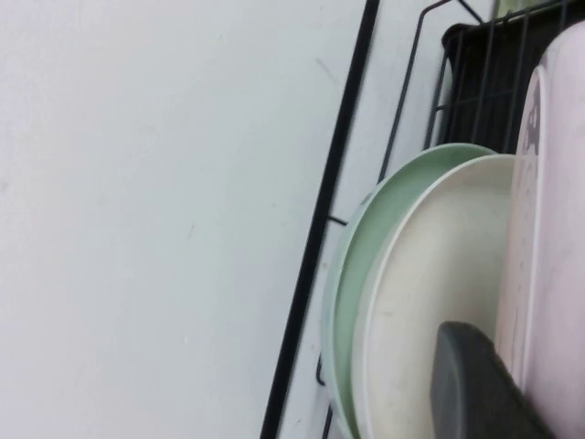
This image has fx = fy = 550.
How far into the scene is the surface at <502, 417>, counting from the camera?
Somewhere near 78 millimeters.
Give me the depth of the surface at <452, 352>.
Close to 99 millimeters.
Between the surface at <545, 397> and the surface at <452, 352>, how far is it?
Approximately 22 millimeters.
